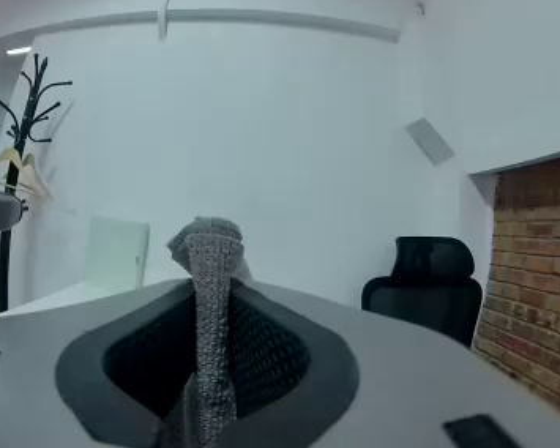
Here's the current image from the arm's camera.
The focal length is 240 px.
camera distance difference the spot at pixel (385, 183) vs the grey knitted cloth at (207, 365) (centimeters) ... 97.1
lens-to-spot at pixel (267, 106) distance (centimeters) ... 98.5
